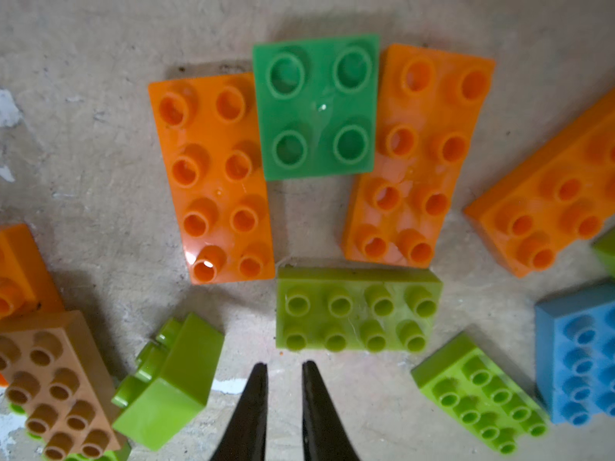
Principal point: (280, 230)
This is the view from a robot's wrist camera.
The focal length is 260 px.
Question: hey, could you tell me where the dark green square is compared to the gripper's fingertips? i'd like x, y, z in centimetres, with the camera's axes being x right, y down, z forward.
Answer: 0.8, -8.1, -2.7

